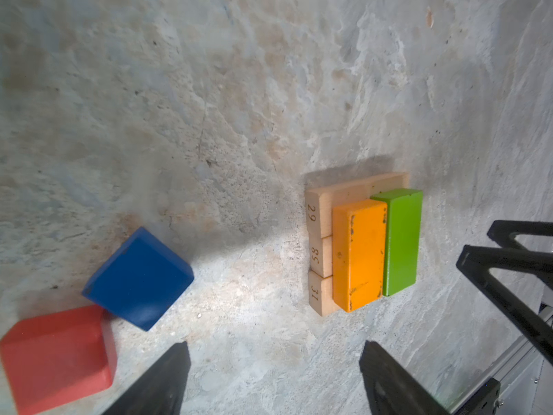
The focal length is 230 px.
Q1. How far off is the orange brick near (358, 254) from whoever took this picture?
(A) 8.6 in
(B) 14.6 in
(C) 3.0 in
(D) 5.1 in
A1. (D)

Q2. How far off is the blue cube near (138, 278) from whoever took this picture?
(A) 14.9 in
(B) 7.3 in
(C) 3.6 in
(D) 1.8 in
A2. (C)

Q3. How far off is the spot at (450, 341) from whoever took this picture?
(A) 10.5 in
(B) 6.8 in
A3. (A)

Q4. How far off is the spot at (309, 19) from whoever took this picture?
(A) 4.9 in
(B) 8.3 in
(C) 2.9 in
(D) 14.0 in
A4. (A)

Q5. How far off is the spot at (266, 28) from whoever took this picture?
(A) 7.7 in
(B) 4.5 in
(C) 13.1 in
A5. (B)

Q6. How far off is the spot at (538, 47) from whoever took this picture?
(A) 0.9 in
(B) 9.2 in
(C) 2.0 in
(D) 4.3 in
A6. (B)

